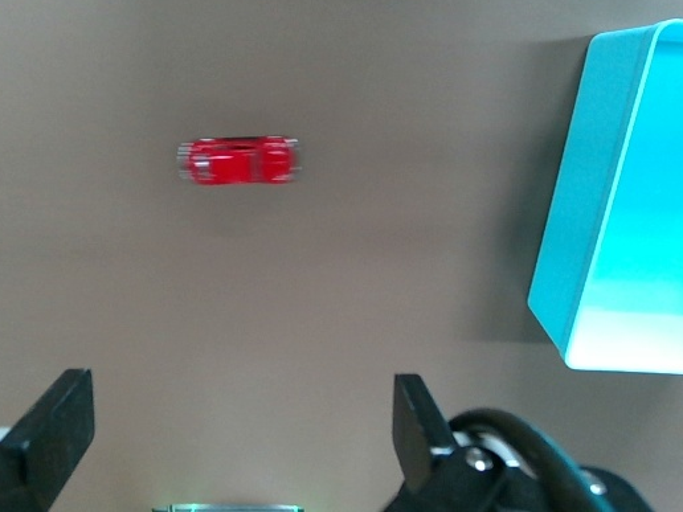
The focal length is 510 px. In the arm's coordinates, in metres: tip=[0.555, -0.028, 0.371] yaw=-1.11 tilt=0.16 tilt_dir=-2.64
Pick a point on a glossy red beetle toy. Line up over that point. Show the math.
Glossy red beetle toy: at (227, 160)
Going straight down, the gripper lands at: (263, 160)
Offset right in the picture ~ -0.035 m
Offset up in the picture ~ 0.002 m
Picture right, in the arm's axes = (cos(yaw), sin(yaw)) = (cos(-1.11), sin(-1.11)) = (0.445, -0.896)
Picture up, in the arm's axes = (-sin(yaw), cos(yaw)) = (0.896, 0.445)
Move = offset right * picture right + offset up * picture up = -0.035 * (0.445, -0.896) + 0.002 * (0.896, 0.445) = (-0.014, 0.032) m
Target = tip + move = (0.555, -0.028) + (-0.014, 0.032) = (0.541, 0.004) m
Length of the move = sqrt((-0.014)**2 + 0.032**2) = 0.035 m
Lined up before the move (within 0.02 m)? 0.035 >= 0.02, so no
